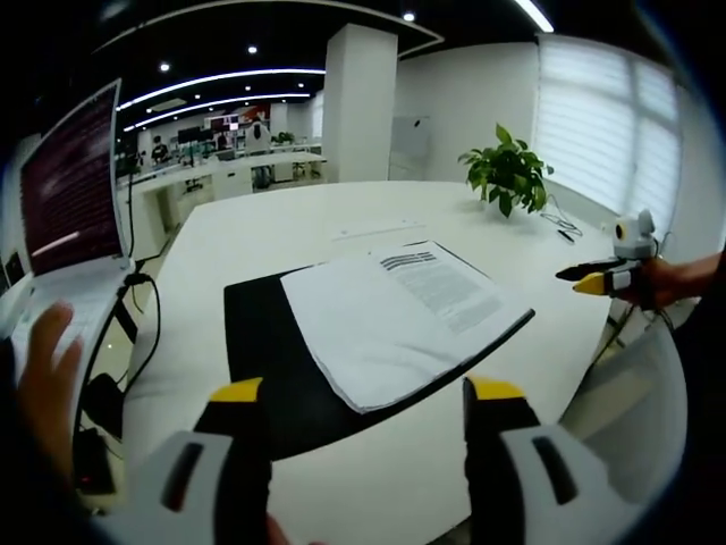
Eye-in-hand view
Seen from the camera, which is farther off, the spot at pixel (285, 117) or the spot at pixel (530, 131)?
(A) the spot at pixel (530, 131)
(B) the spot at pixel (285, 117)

B

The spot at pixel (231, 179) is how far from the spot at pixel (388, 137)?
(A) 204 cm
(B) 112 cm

A

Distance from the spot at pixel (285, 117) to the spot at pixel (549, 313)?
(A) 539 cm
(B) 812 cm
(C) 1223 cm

B

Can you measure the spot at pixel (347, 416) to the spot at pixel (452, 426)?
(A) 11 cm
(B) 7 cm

A

